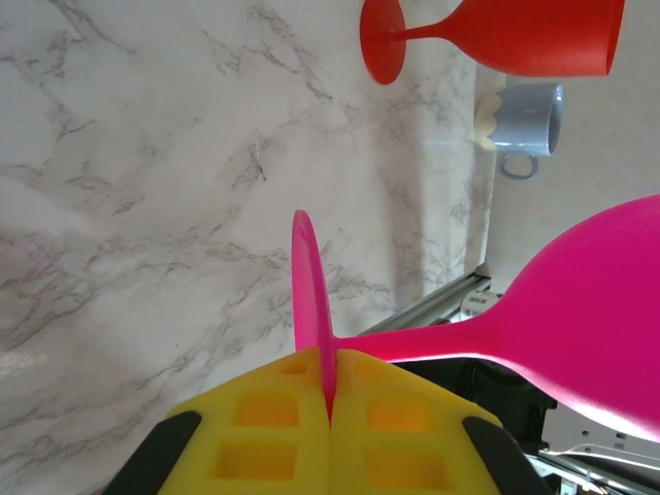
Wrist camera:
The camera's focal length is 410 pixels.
Is pixel x=137, y=329 at less than 9 centimetres from the camera? Reply YES or NO.
NO
In terms of depth, which comes first from the camera: pixel x=387, y=208 or pixel x=38, y=465? Answer in a sentence.
Pixel x=38, y=465 is closer to the camera.
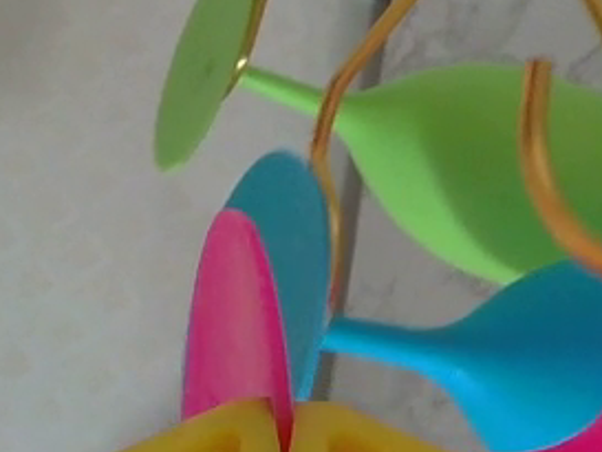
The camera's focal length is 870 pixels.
Is pixel x=358, y=307 at less than 200 centimetres from the camera? Reply YES or NO.
YES
In terms of depth, which comes first from the camera: pixel x=545, y=292 or pixel x=433, y=80? Answer in a sentence.
Pixel x=545, y=292 is closer to the camera.
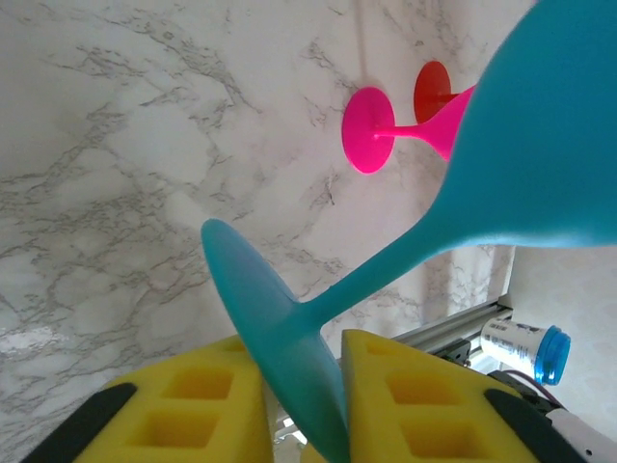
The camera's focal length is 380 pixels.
Is pixel x=167, y=244 at less than 40 centimetres from the camera? Reply YES or NO.
YES
In terms of depth, which comes first from the camera: pixel x=453, y=235 or pixel x=294, y=27? Answer in a sentence.
Pixel x=453, y=235 is closer to the camera.
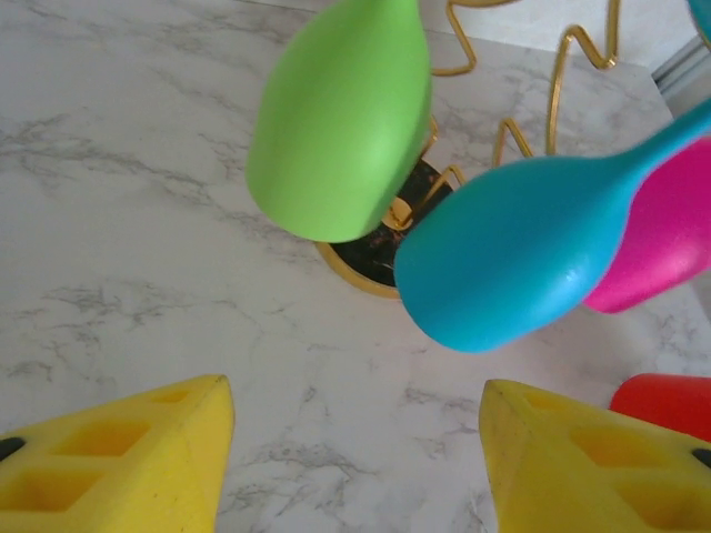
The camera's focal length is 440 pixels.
Is pixel x=568, y=343 at less than 90 centimetres from the camera? Reply YES or NO.
YES
In terms of depth, which comes first from the camera: pixel x=28, y=30 or pixel x=150, y=510? Answer in a sentence.
Pixel x=150, y=510 is closer to the camera.
